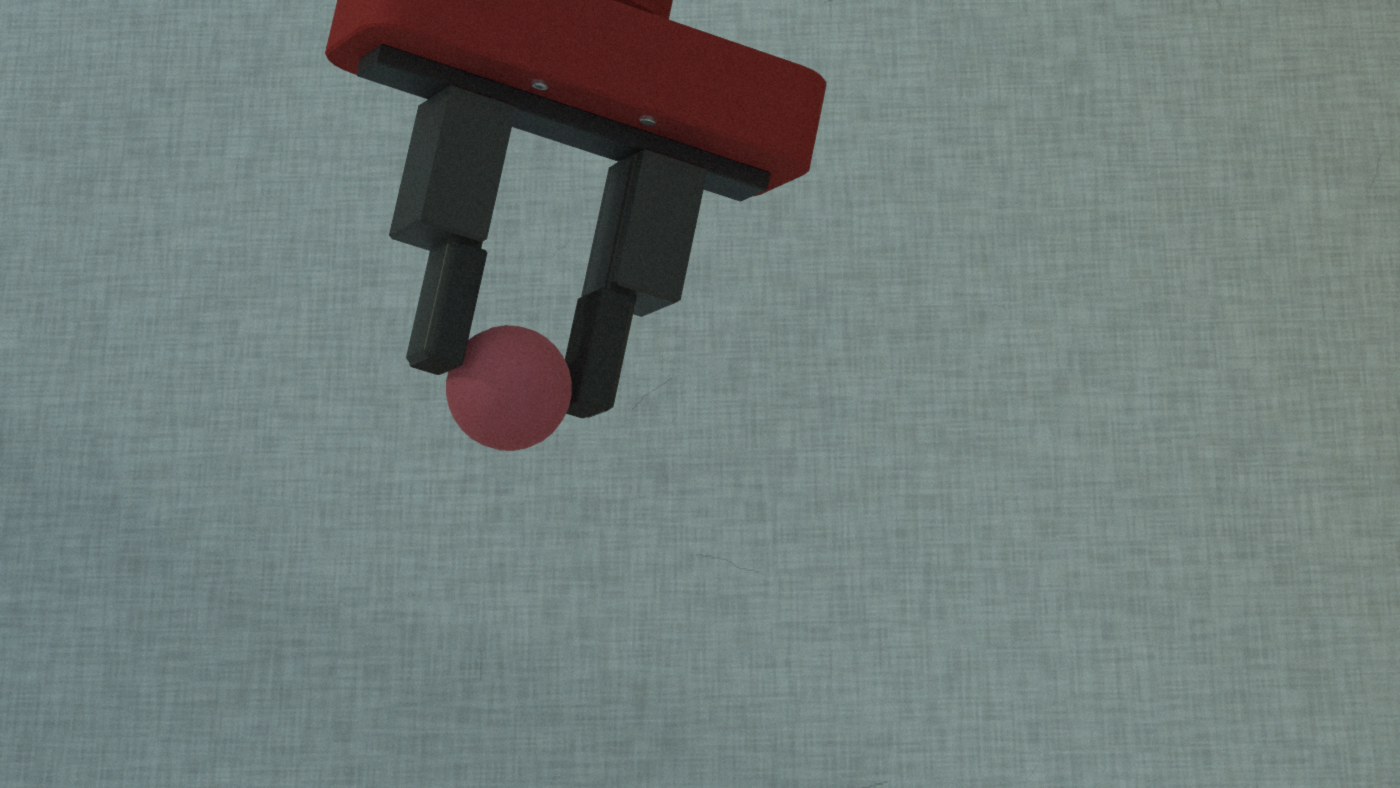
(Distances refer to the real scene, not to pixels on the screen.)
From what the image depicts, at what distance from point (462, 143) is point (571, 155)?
281 mm

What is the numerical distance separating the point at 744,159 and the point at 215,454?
26.8 centimetres

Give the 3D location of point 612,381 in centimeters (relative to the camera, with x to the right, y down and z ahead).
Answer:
(-2.5, -0.4, 111.6)

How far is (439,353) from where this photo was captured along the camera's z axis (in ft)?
3.59

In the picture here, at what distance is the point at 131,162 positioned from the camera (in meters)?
1.39

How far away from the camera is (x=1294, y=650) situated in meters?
1.27

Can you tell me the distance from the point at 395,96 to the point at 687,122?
301mm

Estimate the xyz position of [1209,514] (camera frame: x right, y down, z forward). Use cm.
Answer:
(16.9, 4.0, 129.7)

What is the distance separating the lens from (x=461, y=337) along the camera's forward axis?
1.10 meters

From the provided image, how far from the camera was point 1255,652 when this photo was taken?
1269 millimetres

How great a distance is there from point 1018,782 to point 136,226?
0.37 meters

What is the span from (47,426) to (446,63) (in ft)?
0.94

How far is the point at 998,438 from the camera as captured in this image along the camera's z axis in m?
1.31

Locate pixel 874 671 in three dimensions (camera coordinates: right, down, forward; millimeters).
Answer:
(57, 90, 1270)

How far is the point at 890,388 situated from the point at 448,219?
27.0 cm

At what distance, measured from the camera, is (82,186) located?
1.38m

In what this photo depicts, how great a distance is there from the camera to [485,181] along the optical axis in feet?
3.62

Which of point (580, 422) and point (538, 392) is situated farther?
point (580, 422)

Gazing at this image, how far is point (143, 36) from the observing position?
4.650 feet

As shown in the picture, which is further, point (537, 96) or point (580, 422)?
point (580, 422)
